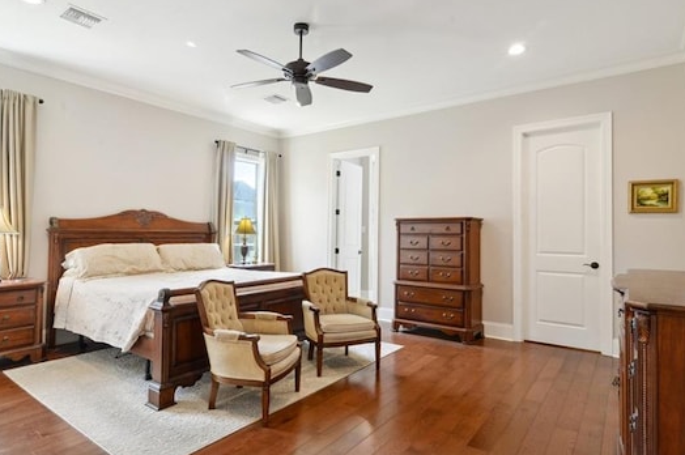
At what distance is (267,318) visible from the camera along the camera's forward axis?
10.5ft

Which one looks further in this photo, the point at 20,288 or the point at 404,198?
the point at 404,198

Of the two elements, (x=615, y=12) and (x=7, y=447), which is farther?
(x=615, y=12)

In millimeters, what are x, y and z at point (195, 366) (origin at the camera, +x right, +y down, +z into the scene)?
(-1146, 1085, 2951)

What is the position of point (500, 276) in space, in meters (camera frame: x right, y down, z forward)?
(1.94, 0.62, 4.91)

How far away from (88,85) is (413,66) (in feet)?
12.2

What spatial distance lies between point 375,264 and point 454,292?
1.43 m

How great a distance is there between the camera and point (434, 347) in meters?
4.47

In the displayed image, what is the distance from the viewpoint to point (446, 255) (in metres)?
4.82

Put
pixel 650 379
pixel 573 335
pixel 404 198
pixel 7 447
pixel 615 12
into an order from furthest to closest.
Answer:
pixel 404 198, pixel 573 335, pixel 615 12, pixel 7 447, pixel 650 379

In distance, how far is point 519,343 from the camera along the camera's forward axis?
4679 mm

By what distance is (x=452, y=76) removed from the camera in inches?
179

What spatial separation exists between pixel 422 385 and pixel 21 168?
14.6 feet

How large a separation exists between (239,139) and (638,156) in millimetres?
5213

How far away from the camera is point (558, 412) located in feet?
9.38

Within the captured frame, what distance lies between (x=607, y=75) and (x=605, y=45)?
0.63 metres

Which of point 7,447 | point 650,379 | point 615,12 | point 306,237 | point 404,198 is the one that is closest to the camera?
point 650,379

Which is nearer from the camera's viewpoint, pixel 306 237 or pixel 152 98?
pixel 152 98

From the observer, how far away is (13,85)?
3971 mm

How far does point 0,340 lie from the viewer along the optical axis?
3.37 meters

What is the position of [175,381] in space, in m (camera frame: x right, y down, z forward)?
(-1.24, 1.14, 2.80)

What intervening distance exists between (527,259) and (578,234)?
1.95 ft

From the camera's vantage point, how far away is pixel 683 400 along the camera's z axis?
151 centimetres
